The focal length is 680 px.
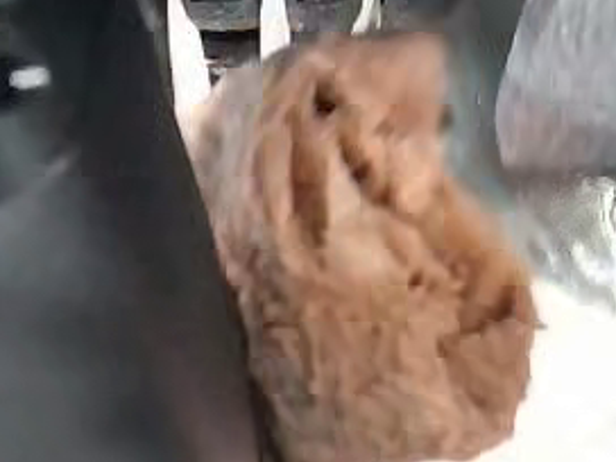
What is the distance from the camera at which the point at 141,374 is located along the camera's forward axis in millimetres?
81

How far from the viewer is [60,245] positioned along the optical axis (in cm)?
6.7

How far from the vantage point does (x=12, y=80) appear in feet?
0.184

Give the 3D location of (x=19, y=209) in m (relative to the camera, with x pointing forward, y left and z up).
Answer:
(0.062, 0.027, 0.002)

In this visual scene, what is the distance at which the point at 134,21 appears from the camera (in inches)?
2.61

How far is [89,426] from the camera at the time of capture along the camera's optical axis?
0.083m

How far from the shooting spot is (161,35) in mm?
102

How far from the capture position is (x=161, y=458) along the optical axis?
0.295 feet

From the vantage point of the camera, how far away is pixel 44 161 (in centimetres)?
6.1

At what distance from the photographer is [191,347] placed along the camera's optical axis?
8.5cm

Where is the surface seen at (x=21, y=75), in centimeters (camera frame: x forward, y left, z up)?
(5.6, 2.5, 1.3)
